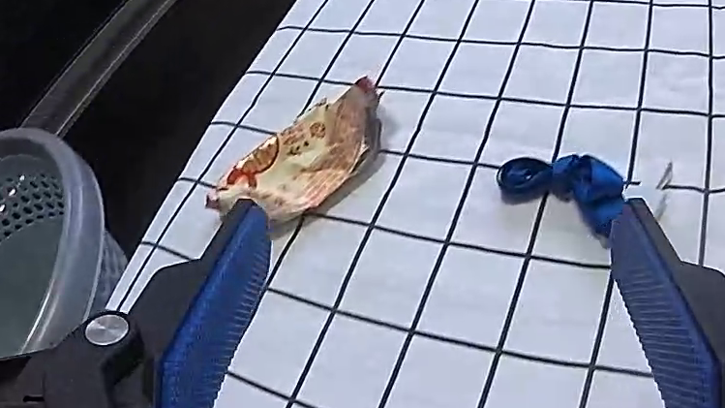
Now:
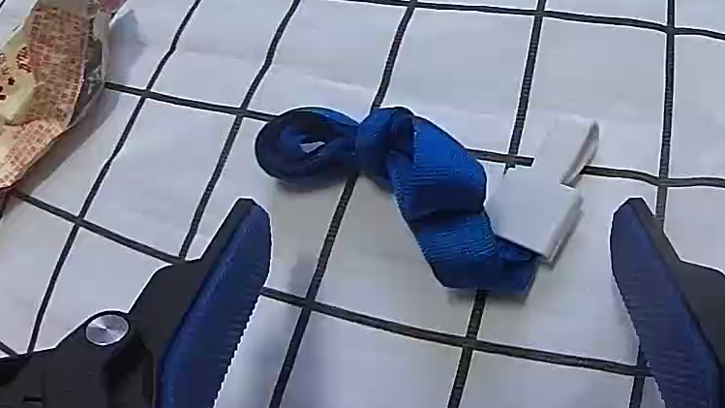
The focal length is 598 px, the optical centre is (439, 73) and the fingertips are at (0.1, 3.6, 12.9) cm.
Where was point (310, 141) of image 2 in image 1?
[527, 173]
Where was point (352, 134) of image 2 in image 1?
[550, 168]
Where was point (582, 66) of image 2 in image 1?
[663, 136]
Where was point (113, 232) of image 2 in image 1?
[400, 230]
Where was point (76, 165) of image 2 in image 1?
[360, 196]
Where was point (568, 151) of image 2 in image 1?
[657, 176]
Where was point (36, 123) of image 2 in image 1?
[326, 170]
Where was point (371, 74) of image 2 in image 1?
[550, 143]
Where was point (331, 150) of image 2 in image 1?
[538, 178]
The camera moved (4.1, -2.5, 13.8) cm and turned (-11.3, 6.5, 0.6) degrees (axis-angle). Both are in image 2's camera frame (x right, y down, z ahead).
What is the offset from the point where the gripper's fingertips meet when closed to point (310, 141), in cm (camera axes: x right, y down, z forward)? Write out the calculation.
Same point in image 1: (527, 173)
Lens distortion: small
With the camera's turn undone = (527, 173) rotated by (11.3, -6.5, -0.6) degrees = (458, 53)
Parallax in x = 458 − 310 = 148 px
Pixels from centre = 458 − 439 = 19 px
Depth = (focal length × move right − pixels from centre × move ahead) ÷ parallax = (598 × 4.1 − 19 × 13.8) ÷ 148 = (2451.8 − 262.2) ÷ 148 = 2189.6 ÷ 148 = 14.8 cm
Right of the camera = (x − centre x) × depth ÷ focal length = (310 − 439) × 14.8 ÷ 598 = -3.2 cm
Down from the camera = (y − centre y) × depth ÷ focal length = (141 − 73) × 14.8 ÷ 598 = 1.7 cm
Offset = (right, down, depth) − fingertips = (-3.2, 1.7, 14.8) − (0.1, 3.6, 12.9) = (-3.3, -1.9, 1.9) cm
Between the fingers? no
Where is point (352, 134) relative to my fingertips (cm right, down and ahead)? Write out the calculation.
Same point in image 1: (550, 168)
Lens distortion: small
With the camera's turn undone = (550, 168) rotated by (11.3, -6.5, -0.6) degrees = (480, 48)
Parallax in x = 480 − 352 = 128 px
Pixels from centre = 480 − 439 = 41 px
Depth = (focal length × move right − pixels from centre × move ahead) ÷ parallax = (598 × 4.1 − 41 × 13.8) ÷ 128 = (2451.8 − 565.8) ÷ 128 = 1886 ÷ 128 = 14.7 cm
Right of the camera = (x − centre x) × depth ÷ focal length = (352 − 439) × 14.7 ÷ 598 = -2.1 cm
Down from the camera = (y − centre y) × depth ÷ focal length = (134 − 73) × 14.7 ÷ 598 = 1.5 cm
Offset = (right, down, depth) − fingertips = (-2.1, 1.5, 14.7) − (0.1, 3.6, 12.9) = (-2.2, -2.1, 1.8) cm
Between the fingers? no
